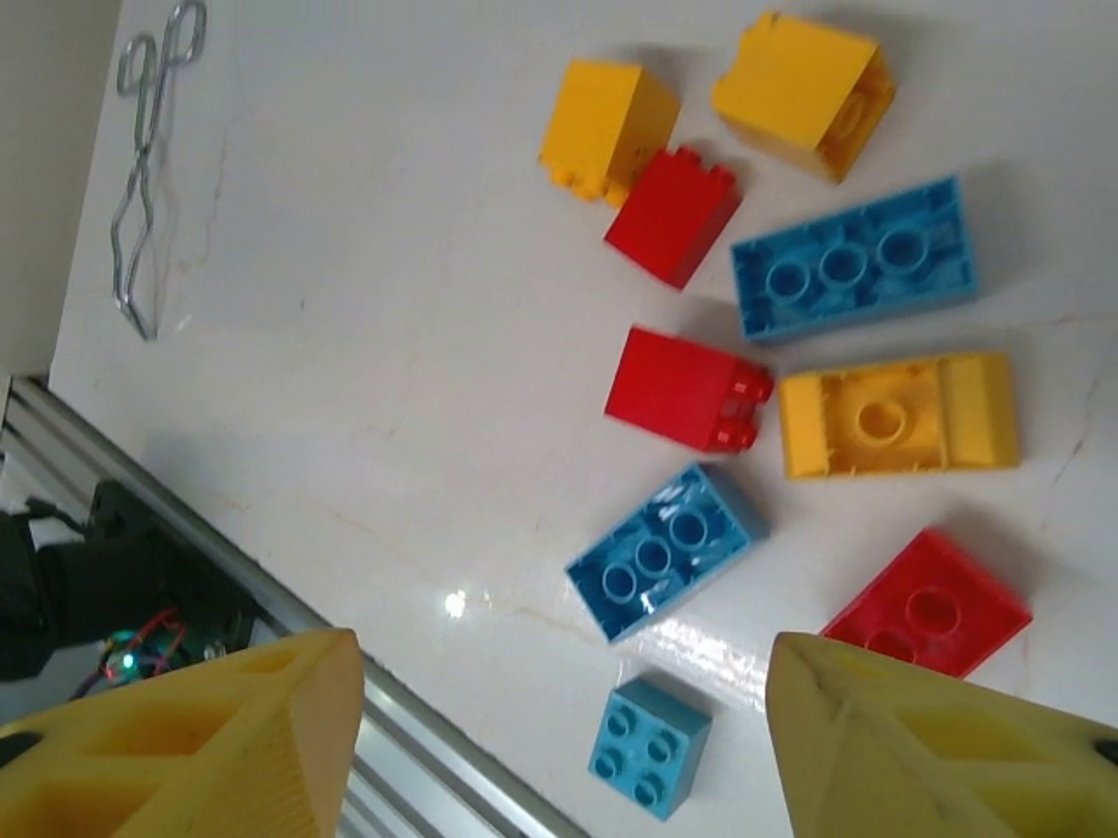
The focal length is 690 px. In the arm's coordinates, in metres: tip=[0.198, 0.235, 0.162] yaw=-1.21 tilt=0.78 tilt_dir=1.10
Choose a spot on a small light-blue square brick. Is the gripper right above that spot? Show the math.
Small light-blue square brick: at (650, 742)
Going straight down, the gripper lands at: (823, 556)
Offset right in the picture ≈ -0.052 m
Offset up in the picture ≈ -0.063 m
Picture right, in the arm's axes = (cos(yaw), sin(yaw)) = (cos(-1.21), sin(-1.21)) = (0.353, -0.936)
Picture up, in the arm's axes = (-sin(yaw), cos(yaw)) = (0.936, 0.353)
Move = offset right × picture right + offset up × picture up = -0.052 × (0.353, -0.936) + (-0.063) × (0.936, 0.353) = (-0.077, 0.026) m
Goal = tip + move = (0.198, 0.235) + (-0.077, 0.026) = (0.121, 0.261) m
Distance to move = √((-0.077)² + 0.026²) = 0.081 m
Lined up (within 0.02 m)? 0.081 ≥ 0.02, so no
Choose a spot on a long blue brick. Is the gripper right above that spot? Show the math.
Long blue brick: at (886, 257)
Going straight down, the gripper lands at: (823, 556)
Offset right in the picture ≈ 0.024 m
Offset up in the picture ≈ 0.087 m
Picture right, in the arm's axes = (cos(yaw), sin(yaw)) = (cos(-1.21), sin(-1.21)) = (0.353, -0.936)
Picture up, in the arm's axes = (-sin(yaw), cos(yaw)) = (0.936, 0.353)
Move = offset right × picture right + offset up × picture up = 0.024 × (0.353, -0.936) + 0.087 × (0.936, 0.353) = (0.090, 0.008) m
Goal = tip + move = (0.198, 0.235) + (0.090, 0.008) = (0.288, 0.243) m
Distance to move = √(0.090² + 0.008²) = 0.090 m
Lined up (within 0.02 m)? 0.090 ≥ 0.02, so no
